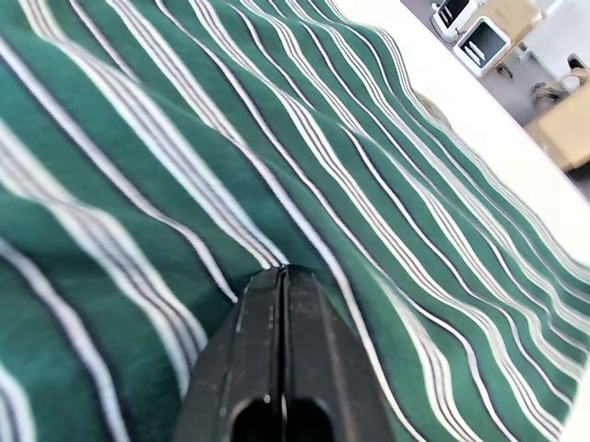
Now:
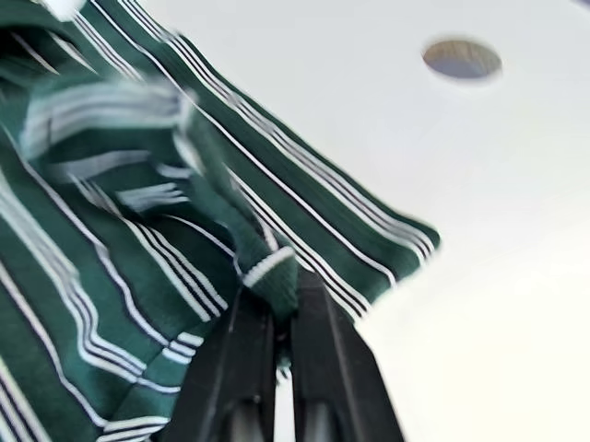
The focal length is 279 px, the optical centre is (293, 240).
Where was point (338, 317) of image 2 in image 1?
on the gripper
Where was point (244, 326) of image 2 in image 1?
on the gripper
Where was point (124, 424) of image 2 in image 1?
out of view
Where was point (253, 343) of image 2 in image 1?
on the gripper
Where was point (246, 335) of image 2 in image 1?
on the gripper
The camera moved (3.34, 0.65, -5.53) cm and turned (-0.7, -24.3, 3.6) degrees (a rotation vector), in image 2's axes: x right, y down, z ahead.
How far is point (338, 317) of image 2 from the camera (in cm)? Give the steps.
Same point in image 1: it moves with the camera, so can't triangulate
Estimated depth ≈ 6.6 cm
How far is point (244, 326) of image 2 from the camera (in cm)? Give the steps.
Same point in image 1: it moves with the camera, so can't triangulate
Estimated depth ≈ 6.4 cm
